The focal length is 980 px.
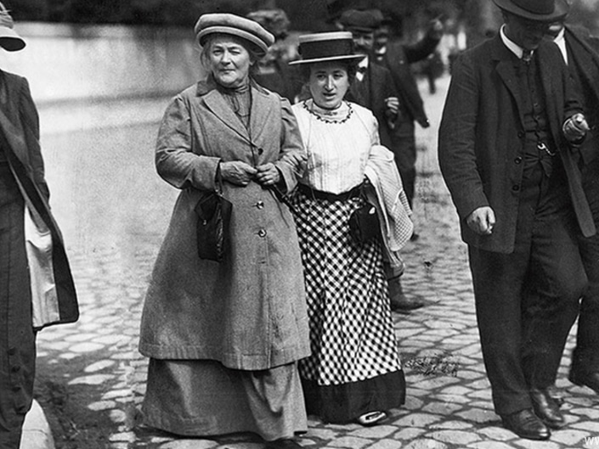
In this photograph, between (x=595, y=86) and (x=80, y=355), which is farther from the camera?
(x=80, y=355)

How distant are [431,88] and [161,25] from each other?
7.23 m

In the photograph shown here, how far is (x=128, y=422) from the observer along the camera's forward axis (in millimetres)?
4902

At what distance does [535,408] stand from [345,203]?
4.40ft

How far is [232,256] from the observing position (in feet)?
14.8

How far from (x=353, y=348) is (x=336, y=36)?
60.2 inches

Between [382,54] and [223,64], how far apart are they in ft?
11.7

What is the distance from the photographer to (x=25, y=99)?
4.40 metres

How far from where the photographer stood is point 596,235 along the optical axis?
4.83m

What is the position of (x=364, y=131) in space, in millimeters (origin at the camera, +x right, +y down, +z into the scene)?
(329, -466, 4934)

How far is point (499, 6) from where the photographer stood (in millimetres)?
4536

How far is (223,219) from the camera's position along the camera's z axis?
14.4 ft

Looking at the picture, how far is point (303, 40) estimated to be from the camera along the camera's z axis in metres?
4.85

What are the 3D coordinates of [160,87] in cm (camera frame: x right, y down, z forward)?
(-109, -107, 764)

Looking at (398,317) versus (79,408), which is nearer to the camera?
(79,408)

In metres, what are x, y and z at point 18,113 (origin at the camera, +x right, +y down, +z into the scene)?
(-1.25, -0.49, 4.35)

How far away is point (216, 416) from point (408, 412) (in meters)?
0.98

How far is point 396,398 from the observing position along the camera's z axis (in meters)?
4.88

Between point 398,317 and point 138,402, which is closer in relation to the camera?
point 138,402

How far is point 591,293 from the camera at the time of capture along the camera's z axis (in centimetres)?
493

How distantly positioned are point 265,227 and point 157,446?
3.74 ft
